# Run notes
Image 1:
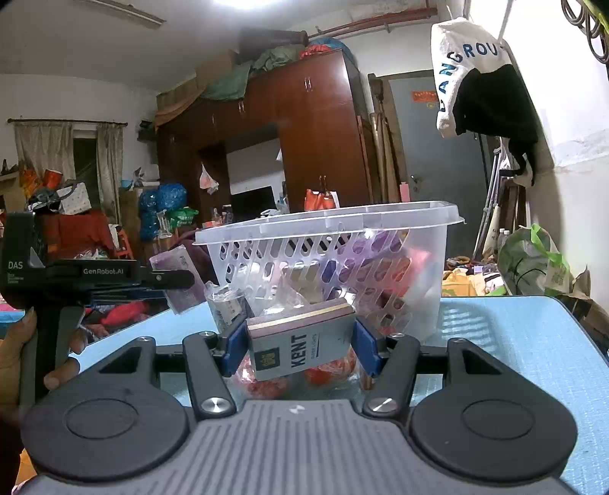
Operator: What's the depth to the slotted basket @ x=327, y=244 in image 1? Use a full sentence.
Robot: The distance from the camera to the slotted basket @ x=327, y=244 in image 1 is 0.25 meters.
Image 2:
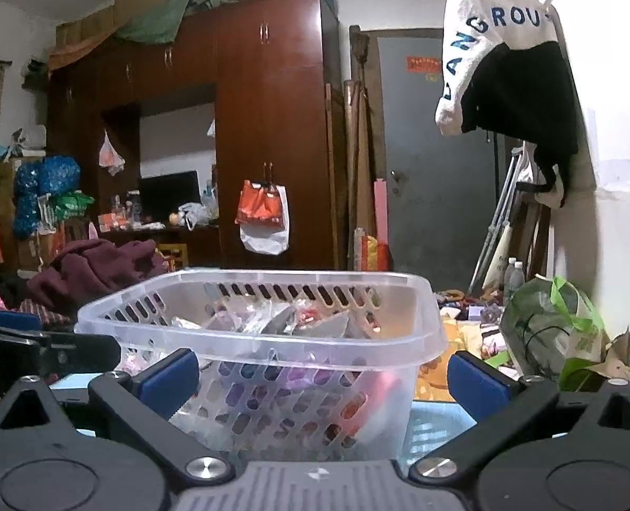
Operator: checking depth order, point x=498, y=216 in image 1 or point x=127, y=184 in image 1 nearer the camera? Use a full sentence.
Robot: Between point x=498, y=216 in image 1 and point x=127, y=184 in image 1, the one that comes first in depth is point x=498, y=216 in image 1.
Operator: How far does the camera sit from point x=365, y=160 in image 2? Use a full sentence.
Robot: Relative to the camera, point x=365, y=160 in image 2 sits at a depth of 2.69 meters.
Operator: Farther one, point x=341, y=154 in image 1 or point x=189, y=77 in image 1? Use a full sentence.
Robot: Depth comparison of point x=341, y=154 in image 1 and point x=189, y=77 in image 1: the farther is point x=189, y=77 in image 1.
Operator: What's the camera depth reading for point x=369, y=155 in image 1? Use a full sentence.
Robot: The distance from the camera to point x=369, y=155 in image 1 is 2.40 meters.
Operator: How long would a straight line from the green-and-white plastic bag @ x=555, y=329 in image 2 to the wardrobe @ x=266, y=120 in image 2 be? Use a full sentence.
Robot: Taking depth into account, the green-and-white plastic bag @ x=555, y=329 in image 2 and the wardrobe @ x=266, y=120 in image 2 are 2.14 meters apart.
